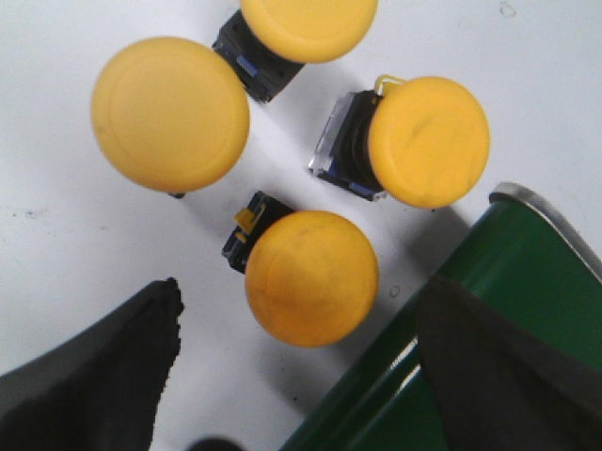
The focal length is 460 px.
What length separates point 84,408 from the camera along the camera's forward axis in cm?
7.3

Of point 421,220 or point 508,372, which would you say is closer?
point 508,372

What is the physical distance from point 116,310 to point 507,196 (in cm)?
12.5

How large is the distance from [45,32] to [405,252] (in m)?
0.174

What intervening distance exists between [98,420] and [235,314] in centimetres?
12.3

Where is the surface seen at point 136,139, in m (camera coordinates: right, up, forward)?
(-0.040, 0.016, 0.113)

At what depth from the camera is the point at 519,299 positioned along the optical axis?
149mm

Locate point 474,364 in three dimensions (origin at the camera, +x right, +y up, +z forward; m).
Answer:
(0.034, -0.032, 0.092)

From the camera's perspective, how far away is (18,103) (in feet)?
0.570

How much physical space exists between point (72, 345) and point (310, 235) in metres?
0.064

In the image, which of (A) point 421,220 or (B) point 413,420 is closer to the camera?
(B) point 413,420

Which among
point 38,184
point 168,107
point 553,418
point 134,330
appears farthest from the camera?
point 38,184

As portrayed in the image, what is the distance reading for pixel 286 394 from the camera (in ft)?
0.681

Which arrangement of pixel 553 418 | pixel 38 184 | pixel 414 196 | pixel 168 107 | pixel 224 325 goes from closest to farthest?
pixel 553 418
pixel 168 107
pixel 414 196
pixel 38 184
pixel 224 325

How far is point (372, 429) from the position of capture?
0.463 feet

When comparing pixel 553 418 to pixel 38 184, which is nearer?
pixel 553 418

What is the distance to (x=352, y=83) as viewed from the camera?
0.204 metres

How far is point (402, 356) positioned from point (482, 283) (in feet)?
0.113

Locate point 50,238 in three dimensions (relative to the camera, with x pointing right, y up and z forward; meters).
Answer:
(-0.097, -0.013, 0.180)

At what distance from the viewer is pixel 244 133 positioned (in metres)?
0.121

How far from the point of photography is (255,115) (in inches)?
7.69

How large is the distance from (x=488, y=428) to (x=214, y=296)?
0.132 m

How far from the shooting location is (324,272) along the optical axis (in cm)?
12.7
